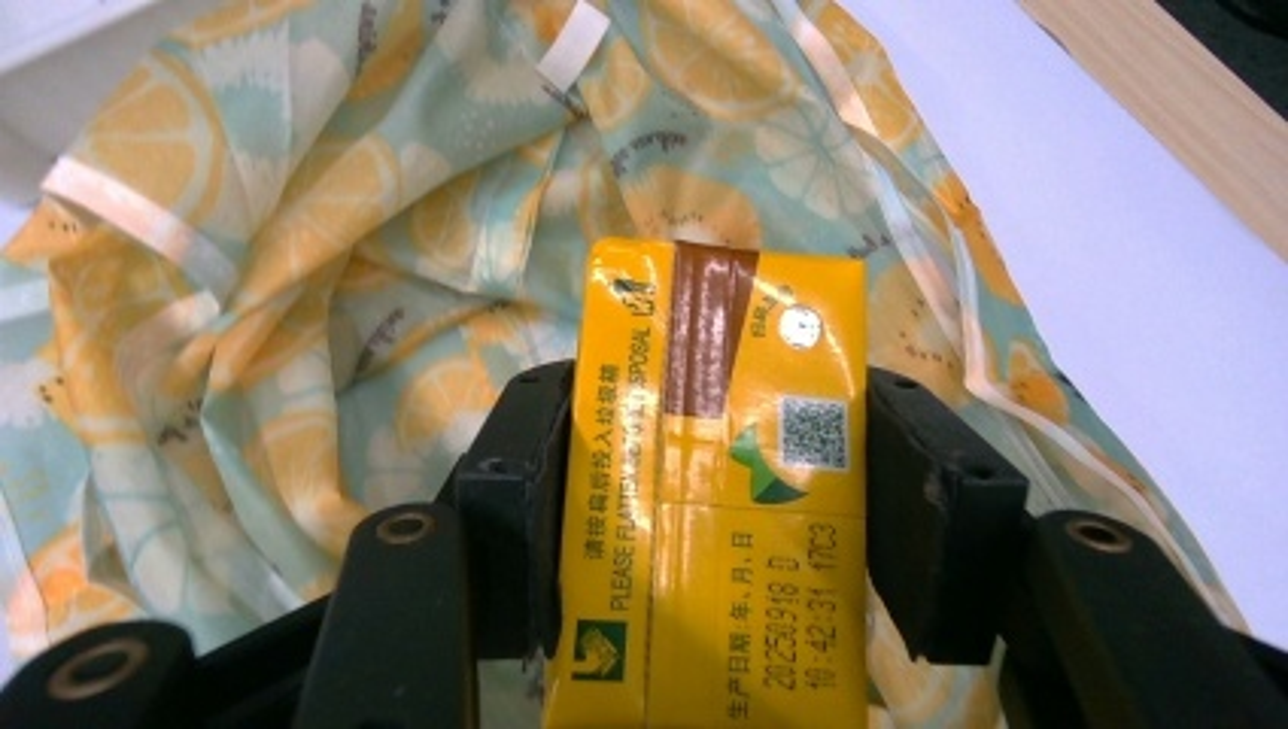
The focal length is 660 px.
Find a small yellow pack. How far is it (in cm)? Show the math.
Pixel: (712, 508)
Edges: (569, 484), (864, 484)
Apparent size = 864 - 569 = 295 px
True size ~ 3.9 cm
Distance = focal length * true size / apparent size = 660 * 3.9 / 295 = 8.7 cm
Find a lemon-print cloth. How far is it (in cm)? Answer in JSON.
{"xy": [338, 189], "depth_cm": 14.9}
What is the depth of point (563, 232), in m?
0.19
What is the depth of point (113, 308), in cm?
13.5
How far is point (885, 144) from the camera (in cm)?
19.4
